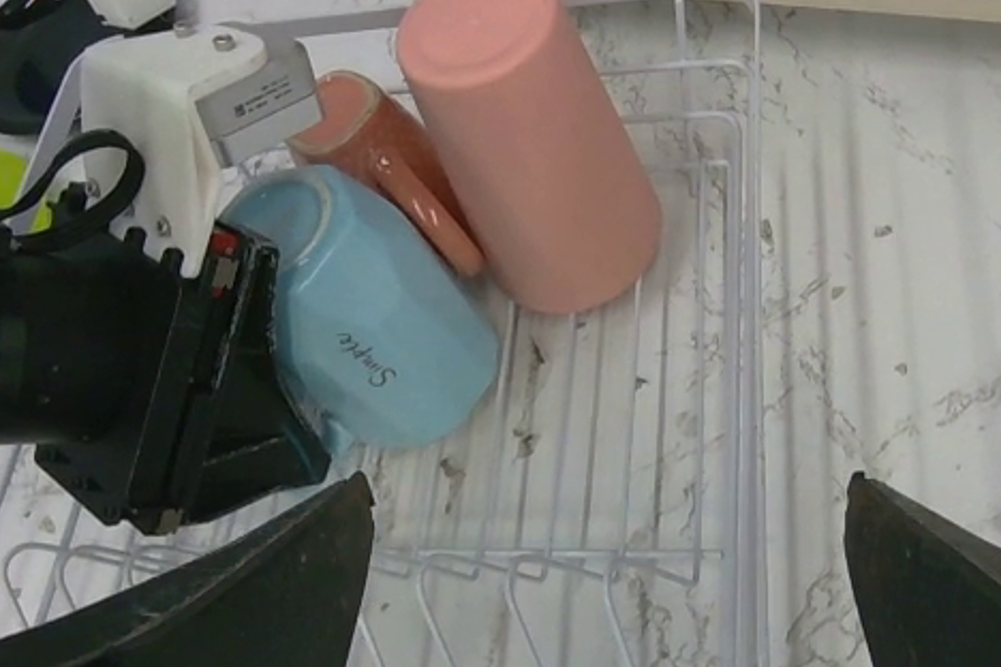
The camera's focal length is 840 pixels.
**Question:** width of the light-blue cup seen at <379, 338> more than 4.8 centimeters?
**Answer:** yes

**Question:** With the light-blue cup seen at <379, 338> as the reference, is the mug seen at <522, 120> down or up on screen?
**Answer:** up

